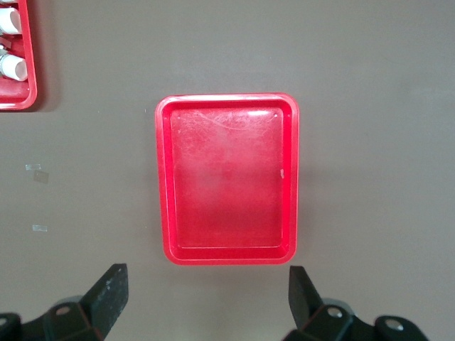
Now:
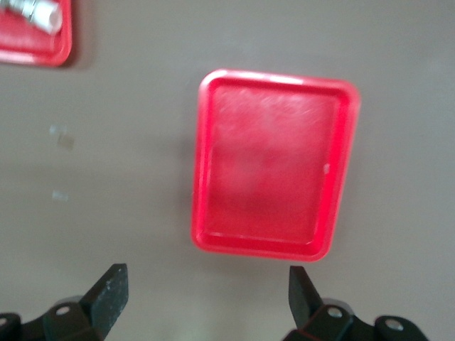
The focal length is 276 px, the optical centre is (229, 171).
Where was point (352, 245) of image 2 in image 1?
[320, 244]
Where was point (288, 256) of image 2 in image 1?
[259, 261]
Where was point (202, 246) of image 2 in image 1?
[178, 261]
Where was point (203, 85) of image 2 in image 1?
[158, 110]
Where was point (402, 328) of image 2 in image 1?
on the gripper
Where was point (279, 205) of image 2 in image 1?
[244, 213]
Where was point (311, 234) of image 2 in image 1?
[278, 237]
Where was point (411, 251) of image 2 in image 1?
[376, 243]
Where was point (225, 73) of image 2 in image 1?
[177, 98]
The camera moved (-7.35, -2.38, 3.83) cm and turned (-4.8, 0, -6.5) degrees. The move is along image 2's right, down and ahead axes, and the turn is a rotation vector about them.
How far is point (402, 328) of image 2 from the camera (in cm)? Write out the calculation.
Same point in image 1: it moves with the camera, so can't triangulate
Depth by eye ≈ 9.3 cm
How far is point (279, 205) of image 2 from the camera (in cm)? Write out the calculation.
Same point in image 1: (244, 213)
Lens distortion: small
With the camera's turn undone = (244, 213) rotated by (4.8, 0, 6.5) degrees = (240, 191)
Parallax in x = 240 − 279 = -39 px
Pixels from centre = 240 − 229 = 11 px
Depth = (focal length × move right − pixels from centre × move ahead) ÷ parallax = (276 × (-7.35) − 11 × 3.83) ÷ (-39) = (-2028.6 − 42.13) ÷ (-39) = -2070.73 ÷ (-39) = 53.1 cm
